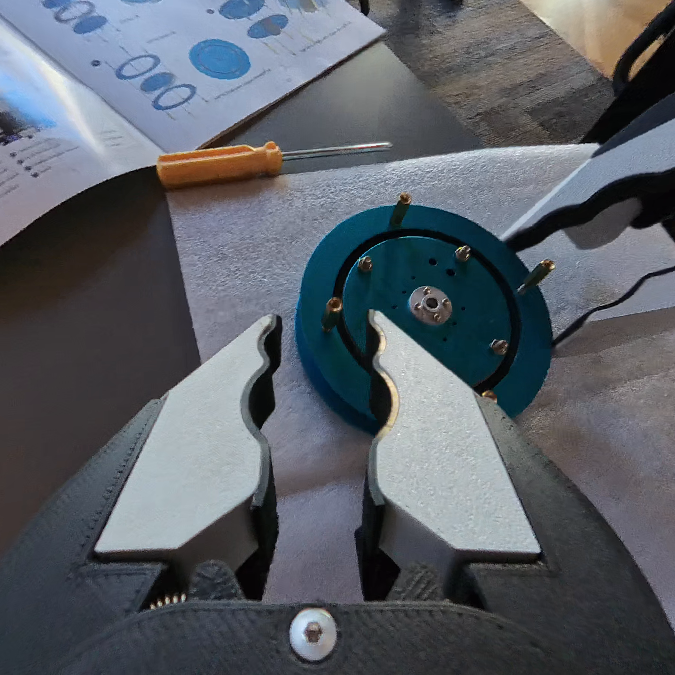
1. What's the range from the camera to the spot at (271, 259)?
21.7 cm
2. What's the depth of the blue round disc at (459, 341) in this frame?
18.5 cm
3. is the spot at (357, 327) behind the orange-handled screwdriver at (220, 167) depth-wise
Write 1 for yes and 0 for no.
0
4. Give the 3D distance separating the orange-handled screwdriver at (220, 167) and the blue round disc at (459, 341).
16.1 cm
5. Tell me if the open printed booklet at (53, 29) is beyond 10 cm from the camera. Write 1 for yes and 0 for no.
1
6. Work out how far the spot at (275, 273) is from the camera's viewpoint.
21.3 cm
